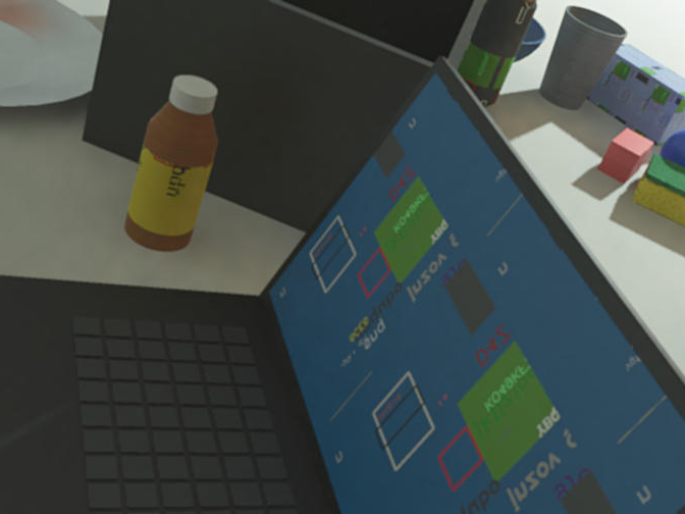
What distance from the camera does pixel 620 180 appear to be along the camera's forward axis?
1.093 metres

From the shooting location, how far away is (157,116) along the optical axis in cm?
68.3

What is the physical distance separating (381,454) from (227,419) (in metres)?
0.104

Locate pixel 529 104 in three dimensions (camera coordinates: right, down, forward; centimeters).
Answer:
(22.8, -18.6, 120.1)

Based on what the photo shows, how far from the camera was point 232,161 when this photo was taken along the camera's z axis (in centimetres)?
78.7

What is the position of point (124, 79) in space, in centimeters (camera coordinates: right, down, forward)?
(-16.9, -13.8, 77.4)

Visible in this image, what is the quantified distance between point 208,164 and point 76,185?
0.124 meters

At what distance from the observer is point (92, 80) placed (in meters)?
0.860

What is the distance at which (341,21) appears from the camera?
3.600 feet

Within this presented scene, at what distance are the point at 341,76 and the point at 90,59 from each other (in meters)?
0.284

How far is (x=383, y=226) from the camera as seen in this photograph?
1.975ft

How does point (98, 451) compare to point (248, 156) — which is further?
point (248, 156)

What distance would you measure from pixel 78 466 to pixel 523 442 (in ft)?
0.768

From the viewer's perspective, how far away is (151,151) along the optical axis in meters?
0.684

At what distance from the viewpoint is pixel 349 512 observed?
0.537 meters

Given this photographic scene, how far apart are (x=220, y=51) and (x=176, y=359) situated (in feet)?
0.832

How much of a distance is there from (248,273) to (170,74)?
167 mm

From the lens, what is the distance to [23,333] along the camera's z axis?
23.31 inches

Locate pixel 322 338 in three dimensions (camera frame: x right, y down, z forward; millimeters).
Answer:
(-12, 50, 615)
